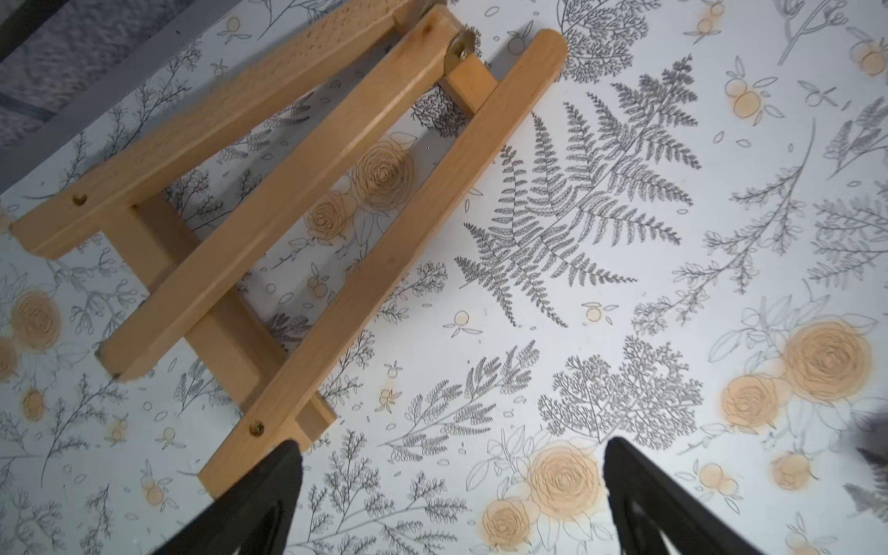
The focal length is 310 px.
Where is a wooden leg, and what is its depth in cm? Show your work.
Position in the image: (285, 396)
Opposite edges: (212, 494), (561, 36)
Size in pixels = √((561 − 212)² + (494 − 36)²) = 576 px
Real size ≈ 27.7 cm
Distance = focal length × real size ÷ size in pixels = 310 × 27.7 ÷ 576 = 14.9 cm
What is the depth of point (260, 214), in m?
0.15
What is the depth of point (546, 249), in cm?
17.4
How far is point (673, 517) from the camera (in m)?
0.06
